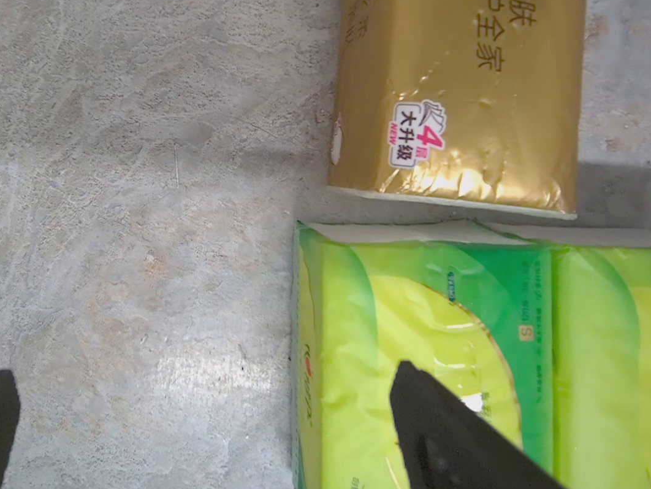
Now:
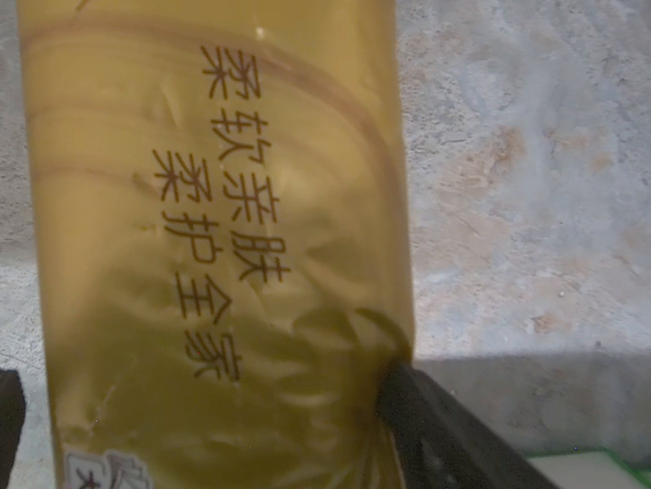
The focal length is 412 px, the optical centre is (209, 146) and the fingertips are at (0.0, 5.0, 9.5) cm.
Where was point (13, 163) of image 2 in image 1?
[274, 2]
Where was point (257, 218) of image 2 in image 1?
out of view
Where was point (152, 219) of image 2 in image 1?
out of view
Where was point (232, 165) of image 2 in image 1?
out of view
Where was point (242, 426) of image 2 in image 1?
[497, 96]
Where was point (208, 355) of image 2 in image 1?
[487, 56]
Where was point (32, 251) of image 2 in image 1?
[279, 59]
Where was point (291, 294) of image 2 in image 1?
[534, 32]
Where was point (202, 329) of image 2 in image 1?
[486, 43]
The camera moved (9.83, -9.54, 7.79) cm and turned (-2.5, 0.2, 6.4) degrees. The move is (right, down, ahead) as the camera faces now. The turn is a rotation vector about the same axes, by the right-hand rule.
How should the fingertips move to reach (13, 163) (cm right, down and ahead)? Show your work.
In image 1: (274, 2)
Lens distortion: small
Corrected for the turn = (274, 2) rotated by (2.5, -0.2, -6.4) degrees = (256, -25)
Shift in x = 256 - 13 = 243 px
Pixels from centre = 256 - 209 = 47 px
Depth = (focal length * move right - pixels from centre * move ahead) / shift = (412 * 9.83 - 47 * 7.79) / 243 = (4049.96 - 366.13) / 243 = 3683.83 / 243 = 15.2 cm
Right of the camera = (x - centre x) * depth / focal length = (13 - 209) * 15.2 / 412 = -7.2 cm
Down from the camera = (y - centre y) * depth / focal length = (163 - 146) * 15.2 / 412 = 0.6 cm
From the fingertips = (right, down, depth) - fingertips = (-7.2, 0.6, 15.2) - (0.0, 5.0, 9.5) = (-7.2, -4.4, 5.7) cm
Would closing now pinch that exact spot? no
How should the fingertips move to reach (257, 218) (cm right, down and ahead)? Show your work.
In image 1: out of view, so can't triangulate
Depth by eye: about 7.7 cm
Right of the camera = (x - centre x) * depth / focal length = (257 - 209) * 7.7 / 412 = 0.9 cm
Down from the camera = (y - centre y) * depth / focal length = (218 - 146) * 7.7 / 412 = 1.3 cm
From the fingertips = (right, down, depth) - fingertips = (0.9, 1.3, 7.7) - (0.0, 5.0, 9.5) = (0.9, -3.7, -1.8) cm
Would closing now pinch that exact spot? no
